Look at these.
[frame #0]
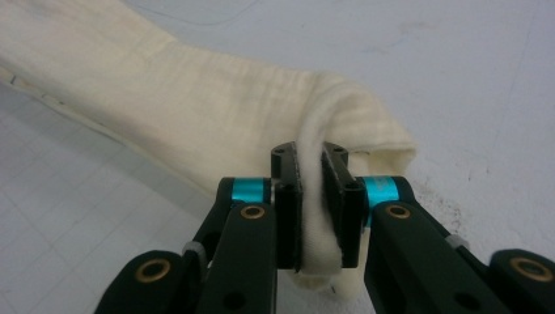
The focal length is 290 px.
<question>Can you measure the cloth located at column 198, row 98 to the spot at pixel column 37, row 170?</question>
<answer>distance from the cloth located at column 198, row 98 to the spot at pixel column 37, row 170 is roughly 4.3 in</answer>
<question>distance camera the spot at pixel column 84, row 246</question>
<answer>From where the picture was taken, the spot at pixel column 84, row 246 is about 5.2 in away.</answer>
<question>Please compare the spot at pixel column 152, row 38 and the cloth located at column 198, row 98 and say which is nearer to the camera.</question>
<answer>Of the spot at pixel column 152, row 38 and the cloth located at column 198, row 98, the shallower in depth is the cloth located at column 198, row 98.</answer>
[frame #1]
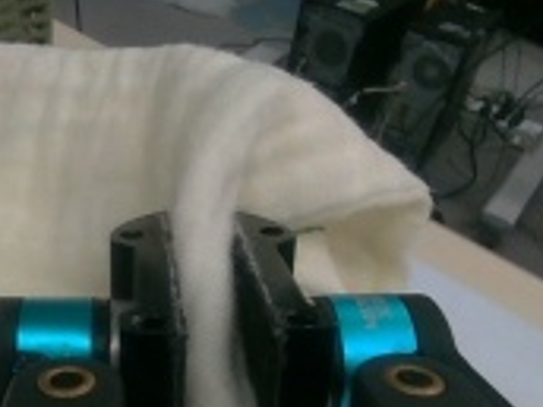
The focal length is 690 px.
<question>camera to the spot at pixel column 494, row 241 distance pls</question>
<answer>In this image, the depth of the spot at pixel column 494, row 241 is roughly 67.3 in.</answer>
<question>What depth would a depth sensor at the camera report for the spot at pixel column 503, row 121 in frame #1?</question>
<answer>The camera's distance to the spot at pixel column 503, row 121 in frame #1 comes out to 85.6 in.</answer>
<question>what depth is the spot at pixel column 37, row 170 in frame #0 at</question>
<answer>The distance from the camera to the spot at pixel column 37, row 170 in frame #0 is 6.3 in.</answer>
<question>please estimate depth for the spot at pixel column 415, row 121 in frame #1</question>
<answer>The spot at pixel column 415, row 121 in frame #1 sits 70.4 in from the camera.</answer>
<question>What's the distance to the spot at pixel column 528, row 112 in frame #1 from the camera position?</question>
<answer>Relative to the camera, the spot at pixel column 528, row 112 in frame #1 sits at a depth of 90.0 in.</answer>
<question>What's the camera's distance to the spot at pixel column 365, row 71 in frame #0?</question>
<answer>From where the picture was taken, the spot at pixel column 365, row 71 in frame #0 is about 7.2 in away.</answer>
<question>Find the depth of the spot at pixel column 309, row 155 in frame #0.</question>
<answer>The picture puts the spot at pixel column 309, row 155 in frame #0 at a depth of 3.7 in.</answer>
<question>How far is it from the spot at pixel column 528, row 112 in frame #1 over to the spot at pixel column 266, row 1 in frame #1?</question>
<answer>The segment joining the spot at pixel column 528, row 112 in frame #1 and the spot at pixel column 266, row 1 in frame #1 has a length of 40.6 in.</answer>
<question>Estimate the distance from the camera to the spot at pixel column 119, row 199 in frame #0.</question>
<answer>Looking through the camera, the spot at pixel column 119, row 199 in frame #0 is about 5.7 in away.</answer>
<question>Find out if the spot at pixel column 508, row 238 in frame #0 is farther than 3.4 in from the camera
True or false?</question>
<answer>True.</answer>
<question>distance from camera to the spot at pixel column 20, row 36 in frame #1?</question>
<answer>The range from the camera to the spot at pixel column 20, row 36 in frame #1 is 17.5 in.</answer>
